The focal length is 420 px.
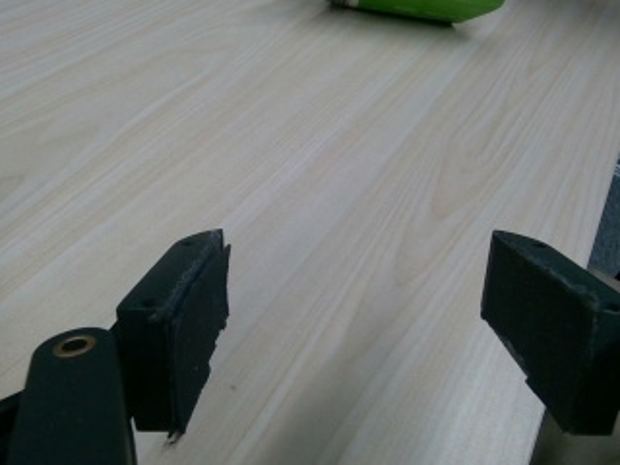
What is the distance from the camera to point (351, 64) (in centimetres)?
26.6

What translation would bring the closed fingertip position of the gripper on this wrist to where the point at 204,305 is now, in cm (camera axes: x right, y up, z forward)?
(-3.3, -0.7, -3.1)

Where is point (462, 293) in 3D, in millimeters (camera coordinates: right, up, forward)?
(64, -26, 176)

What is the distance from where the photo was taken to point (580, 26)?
1.047 ft

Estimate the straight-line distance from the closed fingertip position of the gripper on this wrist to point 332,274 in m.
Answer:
0.065

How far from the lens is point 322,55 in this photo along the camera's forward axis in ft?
0.882

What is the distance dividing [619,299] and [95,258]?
175 millimetres

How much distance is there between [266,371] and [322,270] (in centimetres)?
4.8

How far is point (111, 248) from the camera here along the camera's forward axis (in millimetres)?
177

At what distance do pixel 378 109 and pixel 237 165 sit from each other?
0.297 feet

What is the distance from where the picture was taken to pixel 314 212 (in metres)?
0.196

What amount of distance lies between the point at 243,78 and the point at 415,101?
4.06 inches

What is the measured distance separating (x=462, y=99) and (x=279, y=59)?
0.378 ft

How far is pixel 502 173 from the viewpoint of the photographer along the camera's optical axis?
0.219 m

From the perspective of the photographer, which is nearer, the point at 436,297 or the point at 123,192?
the point at 436,297

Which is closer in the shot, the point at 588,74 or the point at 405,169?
the point at 405,169

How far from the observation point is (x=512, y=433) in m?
0.145

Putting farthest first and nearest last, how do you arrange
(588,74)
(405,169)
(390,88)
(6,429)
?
(588,74) > (390,88) > (405,169) > (6,429)

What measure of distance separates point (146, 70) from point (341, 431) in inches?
8.69

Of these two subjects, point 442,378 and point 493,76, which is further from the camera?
point 493,76

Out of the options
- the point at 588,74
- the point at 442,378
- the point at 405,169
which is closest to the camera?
the point at 442,378

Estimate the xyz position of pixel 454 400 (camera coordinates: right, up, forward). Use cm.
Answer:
(5.2, -6.1, 15.1)

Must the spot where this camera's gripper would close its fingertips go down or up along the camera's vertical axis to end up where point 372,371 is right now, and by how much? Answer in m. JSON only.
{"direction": "down", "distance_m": 0.044}

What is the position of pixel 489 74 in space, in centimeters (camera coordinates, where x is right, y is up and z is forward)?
(11.7, 10.3, 27.1)

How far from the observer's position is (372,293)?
0.568ft

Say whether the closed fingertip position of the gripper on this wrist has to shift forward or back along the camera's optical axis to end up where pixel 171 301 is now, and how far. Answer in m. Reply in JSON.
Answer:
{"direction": "back", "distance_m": 0.043}

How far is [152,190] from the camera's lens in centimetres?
19.6
